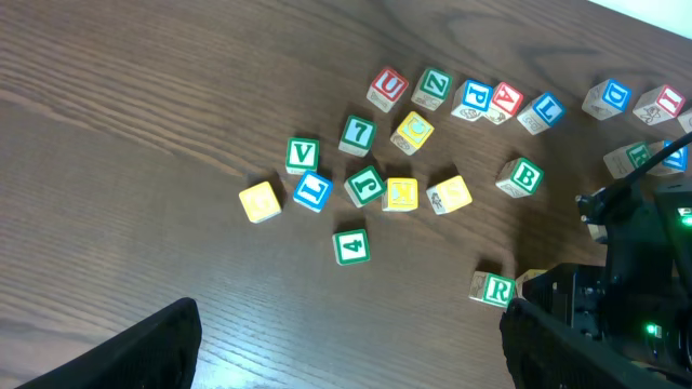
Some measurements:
Which way, rightward or leftward in the camera's view, must the block seen at (448, 195) be slid to knock into the blue-lettered cube seen at (314, 189)?
leftward

Which way could the blue-lettered cube seen at (314, 189) slide in the image and risk hitting the block seen at (448, 195), left or right?
right

